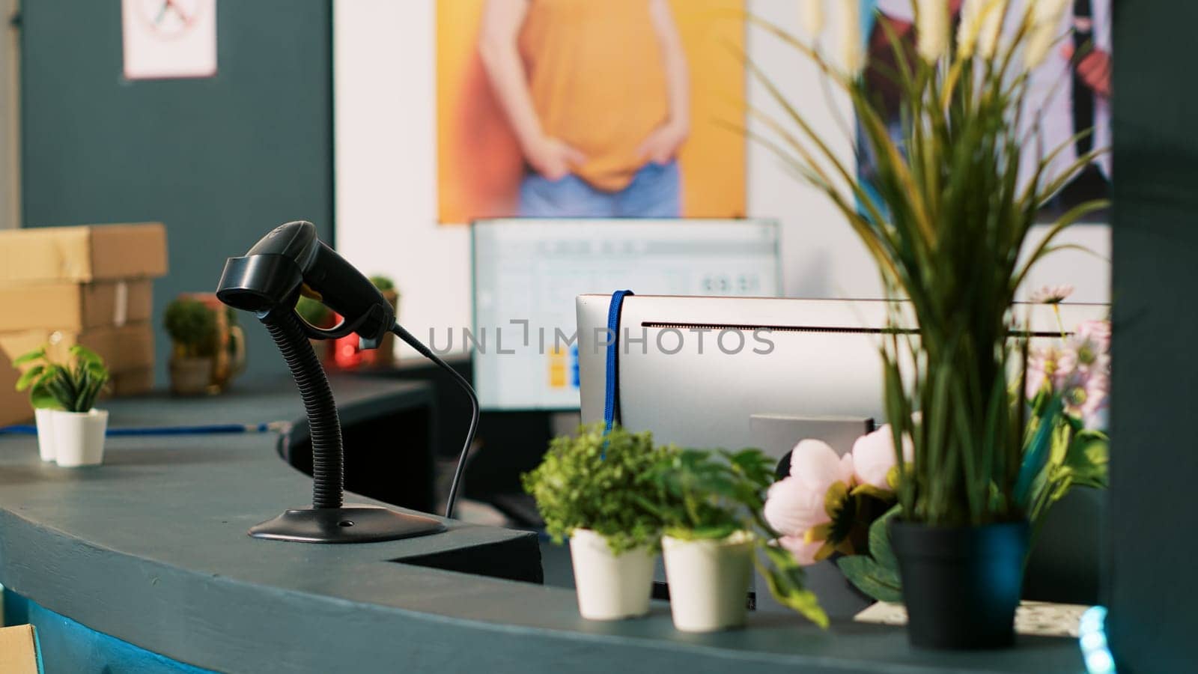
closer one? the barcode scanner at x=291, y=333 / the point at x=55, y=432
the barcode scanner at x=291, y=333
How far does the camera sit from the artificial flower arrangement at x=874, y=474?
1.42 m
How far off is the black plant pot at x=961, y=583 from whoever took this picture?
1.26 m
